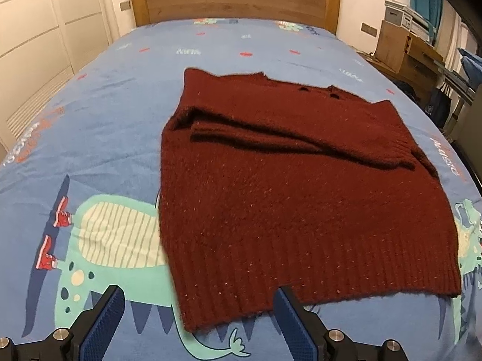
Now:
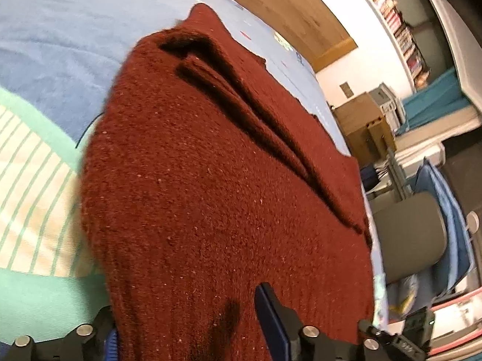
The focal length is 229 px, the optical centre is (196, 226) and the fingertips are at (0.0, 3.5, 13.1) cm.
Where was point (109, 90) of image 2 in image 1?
[160, 172]
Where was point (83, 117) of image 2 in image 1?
[153, 192]
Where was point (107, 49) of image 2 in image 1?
[148, 147]
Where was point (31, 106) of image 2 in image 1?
[126, 198]
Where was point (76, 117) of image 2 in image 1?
[150, 194]
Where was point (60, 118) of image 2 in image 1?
[142, 197]
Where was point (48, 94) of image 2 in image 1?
[131, 189]
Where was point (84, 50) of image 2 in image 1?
[137, 155]
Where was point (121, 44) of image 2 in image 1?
[155, 139]
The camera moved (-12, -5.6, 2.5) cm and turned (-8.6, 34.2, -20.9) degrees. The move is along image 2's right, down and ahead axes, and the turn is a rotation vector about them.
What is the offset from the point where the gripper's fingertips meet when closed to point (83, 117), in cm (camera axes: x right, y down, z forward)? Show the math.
Same point in image 1: (153, 192)
Lens distortion: too large to triangulate
Depth ≈ 13.8 cm
Right of the camera ≈ -8.3 cm
Down from the camera ≈ -8.0 cm
Offset = (right, down, depth) - fingertips = (-8.3, -8.0, 13.8) - (0.0, 3.5, 13.1) = (-8.3, -11.5, 0.7) cm
Between the fingers? no
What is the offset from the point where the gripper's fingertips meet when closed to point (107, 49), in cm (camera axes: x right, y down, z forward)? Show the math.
Same point in image 1: (148, 147)
Lens distortion: too large to triangulate
Depth ≈ 17.0 cm
Right of the camera ≈ -9.3 cm
Down from the camera ≈ -18.5 cm
Offset = (right, down, depth) - fingertips = (-9.3, -18.5, 17.0) - (0.0, 3.5, 13.1) = (-9.3, -22.0, 3.9) cm
Between the fingers? no
